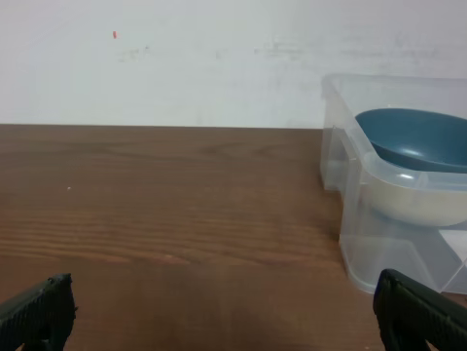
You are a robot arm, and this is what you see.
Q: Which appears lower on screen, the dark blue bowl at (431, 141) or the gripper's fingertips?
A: The gripper's fingertips.
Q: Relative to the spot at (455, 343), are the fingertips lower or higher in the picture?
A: Higher.
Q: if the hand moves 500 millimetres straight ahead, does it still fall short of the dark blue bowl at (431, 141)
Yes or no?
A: No.
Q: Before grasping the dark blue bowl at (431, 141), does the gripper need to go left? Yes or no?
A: No.
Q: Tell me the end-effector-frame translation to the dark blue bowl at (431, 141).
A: Right by 287 millimetres, then down by 71 millimetres, then forward by 329 millimetres.
